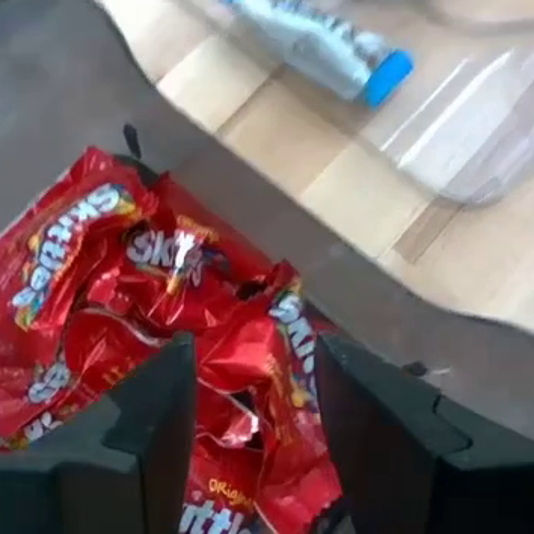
**The crinkly red packet seen at (21, 282) sideways from the fingers: how far? Give it in centimeters.**
left: 8.1

**How far ahead of the fingertips, along the gripper's axis, is the crinkly red packet seen at (21, 282)? Give it in centimeters.**
7.2

